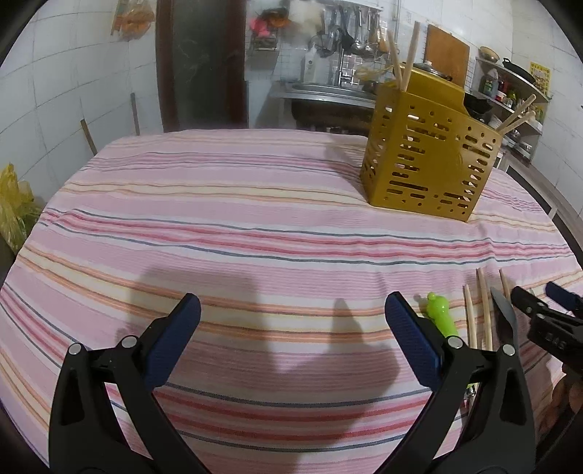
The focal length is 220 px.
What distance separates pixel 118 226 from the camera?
179 millimetres

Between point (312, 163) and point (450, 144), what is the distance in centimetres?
17.8

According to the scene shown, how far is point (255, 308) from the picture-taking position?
0.141 metres

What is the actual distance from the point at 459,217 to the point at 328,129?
0.964 m

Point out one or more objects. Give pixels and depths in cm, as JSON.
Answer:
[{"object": "green utensil", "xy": [440, 314], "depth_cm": 12.9}]

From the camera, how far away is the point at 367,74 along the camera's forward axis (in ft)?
3.675

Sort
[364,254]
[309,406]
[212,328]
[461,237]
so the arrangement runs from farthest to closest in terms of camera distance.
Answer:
[461,237] > [364,254] > [212,328] > [309,406]

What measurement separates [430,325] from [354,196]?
0.187 meters

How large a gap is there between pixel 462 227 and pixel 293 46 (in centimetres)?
142.2

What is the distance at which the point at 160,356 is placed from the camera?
0.209ft

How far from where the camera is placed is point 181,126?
54.43 inches

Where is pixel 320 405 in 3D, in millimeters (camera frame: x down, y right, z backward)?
(96, 16, -97)

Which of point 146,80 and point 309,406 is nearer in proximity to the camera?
point 309,406

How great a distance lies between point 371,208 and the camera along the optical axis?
231 mm

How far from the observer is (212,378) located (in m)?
0.104

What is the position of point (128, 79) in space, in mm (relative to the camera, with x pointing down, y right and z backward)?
(-1087, -1161, -994)

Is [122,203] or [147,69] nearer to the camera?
[122,203]

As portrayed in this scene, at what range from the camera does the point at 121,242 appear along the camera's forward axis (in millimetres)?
166
